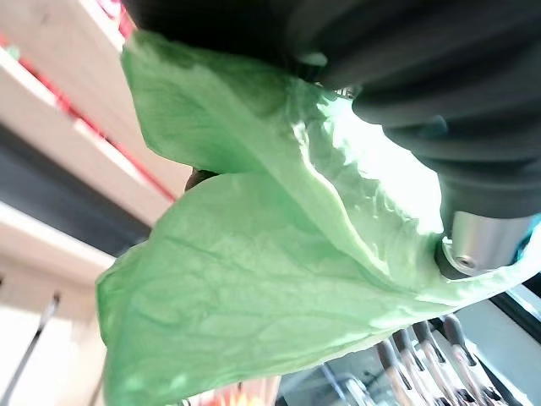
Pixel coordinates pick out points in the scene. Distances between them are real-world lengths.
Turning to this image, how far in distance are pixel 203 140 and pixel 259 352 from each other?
0.265 ft

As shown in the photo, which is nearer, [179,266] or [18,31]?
[179,266]

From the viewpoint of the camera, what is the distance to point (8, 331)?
0.336 meters

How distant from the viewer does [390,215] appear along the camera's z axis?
99 mm

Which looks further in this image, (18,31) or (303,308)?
(18,31)

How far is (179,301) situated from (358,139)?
0.088 m

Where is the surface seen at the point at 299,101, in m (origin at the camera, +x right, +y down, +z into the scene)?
(0.007, -0.037, 0.083)

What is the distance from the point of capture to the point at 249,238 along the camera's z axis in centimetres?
8.8

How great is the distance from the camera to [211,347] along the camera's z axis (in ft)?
0.334

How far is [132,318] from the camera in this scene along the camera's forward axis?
96 mm

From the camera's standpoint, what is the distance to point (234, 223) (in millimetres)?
85

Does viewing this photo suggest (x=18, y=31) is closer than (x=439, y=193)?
No

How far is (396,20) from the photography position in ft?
0.151

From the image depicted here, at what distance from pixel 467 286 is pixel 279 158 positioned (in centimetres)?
9.3

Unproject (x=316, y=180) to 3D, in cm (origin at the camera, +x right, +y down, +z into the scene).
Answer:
(1.2, -1.2, 8.1)

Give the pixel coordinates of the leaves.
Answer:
[254, 280]

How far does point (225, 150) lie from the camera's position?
85 mm
